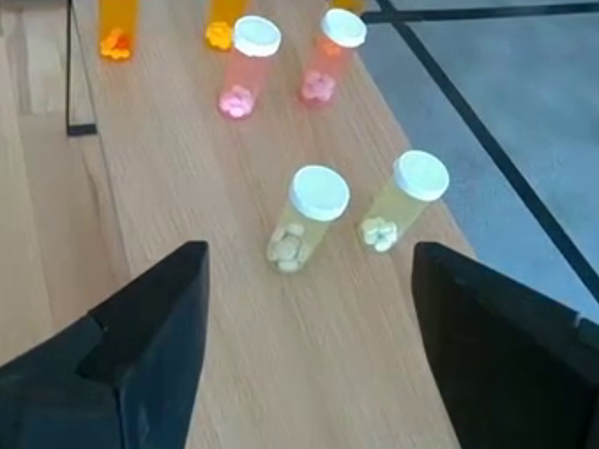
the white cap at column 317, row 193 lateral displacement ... right by 0.020 m
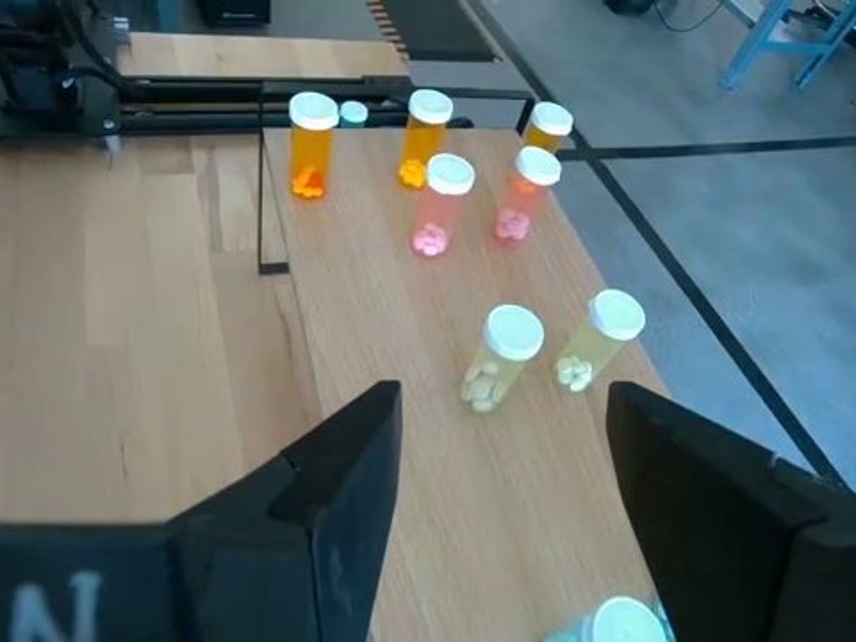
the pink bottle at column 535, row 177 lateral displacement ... right by 0.044 m
